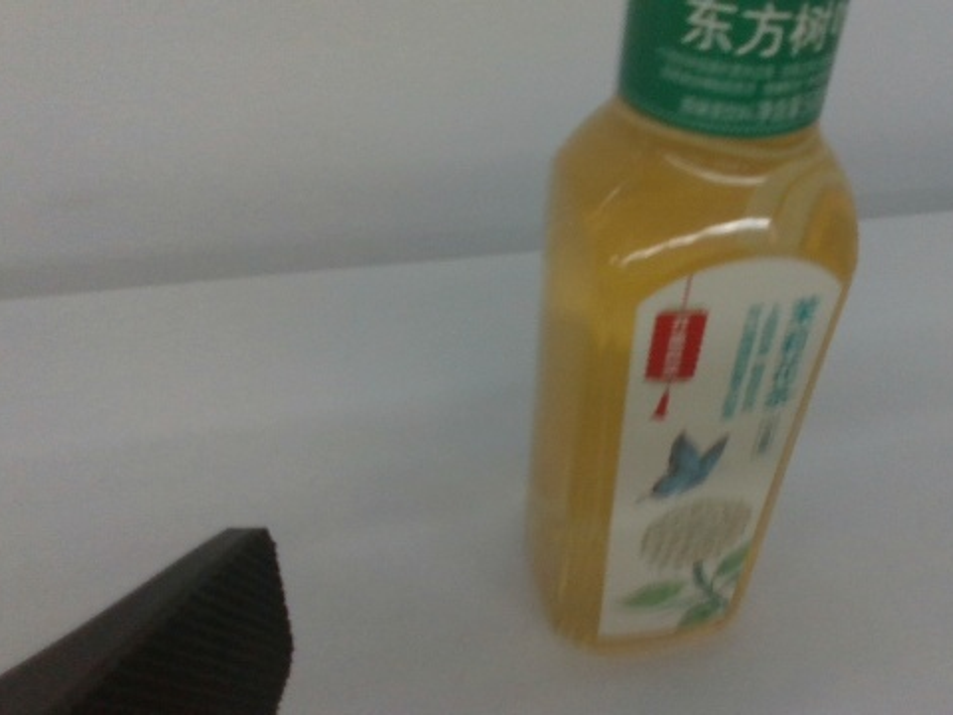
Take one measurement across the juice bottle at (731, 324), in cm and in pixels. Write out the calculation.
True size ≈ 6.2 cm
Edge pixels: (545, 312), (832, 331)
Size in the image = sqrt((832 - 545)^2 + (331 - 312)^2) = 288 px
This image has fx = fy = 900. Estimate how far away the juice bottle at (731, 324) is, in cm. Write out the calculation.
Depth = focal length * true size / size in the image = 900 * 6.2 / 288 = 19.4 cm
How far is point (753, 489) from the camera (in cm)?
21.5
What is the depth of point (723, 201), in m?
0.165
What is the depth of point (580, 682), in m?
0.247
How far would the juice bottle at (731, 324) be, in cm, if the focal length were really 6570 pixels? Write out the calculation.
Depth = focal length * true size / size in the image = 6570 * 6.2 / 288 = 141.4 cm
